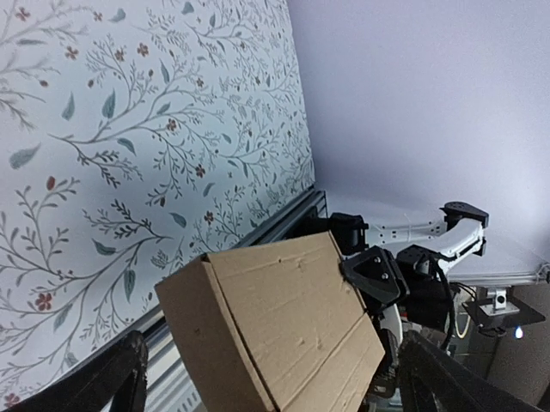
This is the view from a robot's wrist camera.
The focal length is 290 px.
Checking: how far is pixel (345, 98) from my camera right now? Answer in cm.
About 76.0 centimetres from the camera.
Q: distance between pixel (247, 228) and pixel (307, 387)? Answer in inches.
Straight line: 13.5 inches.
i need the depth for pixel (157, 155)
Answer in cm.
Approximately 30.4 centimetres.
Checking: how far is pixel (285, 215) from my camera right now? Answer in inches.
It's about 24.6 inches away.
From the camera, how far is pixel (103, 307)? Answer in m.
0.229 metres or so.
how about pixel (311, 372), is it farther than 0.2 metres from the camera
No.
